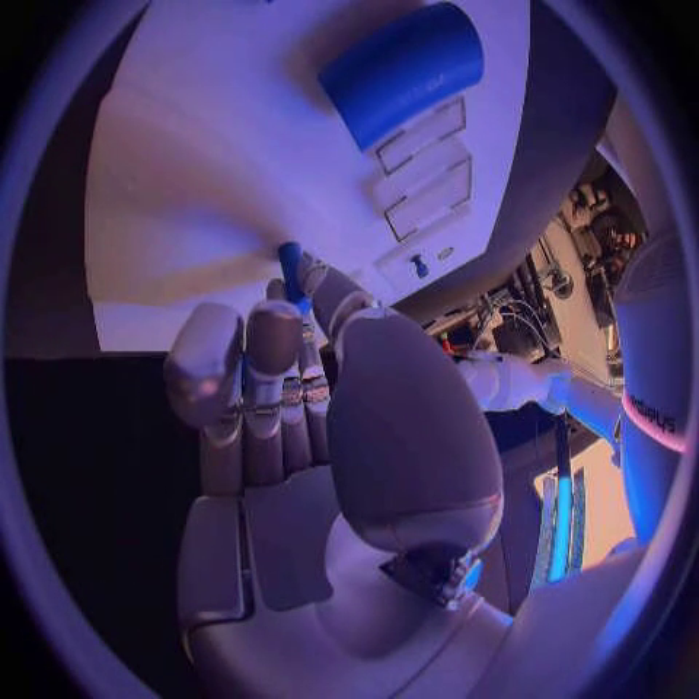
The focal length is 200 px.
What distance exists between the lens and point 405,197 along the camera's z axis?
10.9cm

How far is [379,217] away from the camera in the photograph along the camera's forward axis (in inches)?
5.67

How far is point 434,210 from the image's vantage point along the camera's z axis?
0.12 m

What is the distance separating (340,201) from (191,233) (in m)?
0.10

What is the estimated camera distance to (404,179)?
0.10 meters

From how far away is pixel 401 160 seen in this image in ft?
0.30

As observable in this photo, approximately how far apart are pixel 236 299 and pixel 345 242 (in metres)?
0.11

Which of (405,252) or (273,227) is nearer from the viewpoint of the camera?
(273,227)

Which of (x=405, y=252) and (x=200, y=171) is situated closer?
(x=200, y=171)

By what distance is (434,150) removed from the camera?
0.09 metres

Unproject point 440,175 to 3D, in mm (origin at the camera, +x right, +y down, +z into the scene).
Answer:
(61, -88, 98)

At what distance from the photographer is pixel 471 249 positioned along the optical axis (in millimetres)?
251

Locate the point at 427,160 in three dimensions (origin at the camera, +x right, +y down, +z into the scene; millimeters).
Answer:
(49, -89, 91)

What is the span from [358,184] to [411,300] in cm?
29.5

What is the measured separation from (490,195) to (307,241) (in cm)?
19.0

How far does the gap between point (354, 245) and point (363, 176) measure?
0.198 ft

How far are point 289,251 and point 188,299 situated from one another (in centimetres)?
9.7

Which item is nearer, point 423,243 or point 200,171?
point 200,171

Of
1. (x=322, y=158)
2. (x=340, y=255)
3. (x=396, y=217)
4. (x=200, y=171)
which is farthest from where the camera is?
(x=340, y=255)

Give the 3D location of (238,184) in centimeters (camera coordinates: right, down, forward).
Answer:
(-5.5, -6.8, 8.0)

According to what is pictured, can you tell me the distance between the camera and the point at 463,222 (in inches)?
7.03

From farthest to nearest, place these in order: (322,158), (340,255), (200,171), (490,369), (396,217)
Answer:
(490,369), (340,255), (396,217), (322,158), (200,171)

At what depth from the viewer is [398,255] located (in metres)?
0.19
